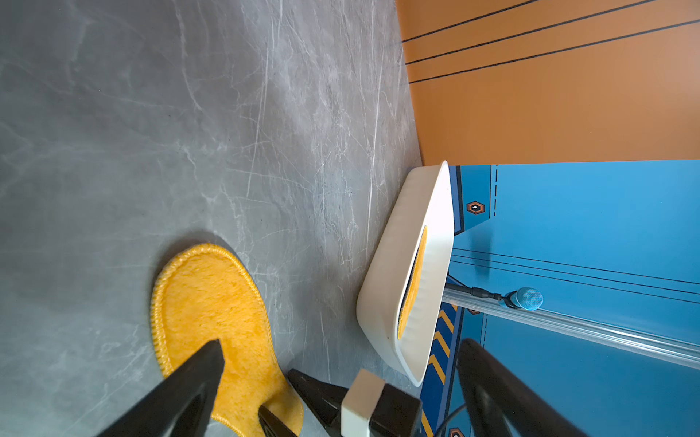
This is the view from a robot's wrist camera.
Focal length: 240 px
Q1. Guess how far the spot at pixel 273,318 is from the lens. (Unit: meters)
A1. 0.233 m

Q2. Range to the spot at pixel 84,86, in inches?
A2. 4.7 in

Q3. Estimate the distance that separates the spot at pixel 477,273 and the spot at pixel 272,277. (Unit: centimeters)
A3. 82.4 cm

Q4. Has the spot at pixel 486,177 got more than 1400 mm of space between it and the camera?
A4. No

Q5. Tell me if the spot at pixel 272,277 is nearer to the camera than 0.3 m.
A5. Yes

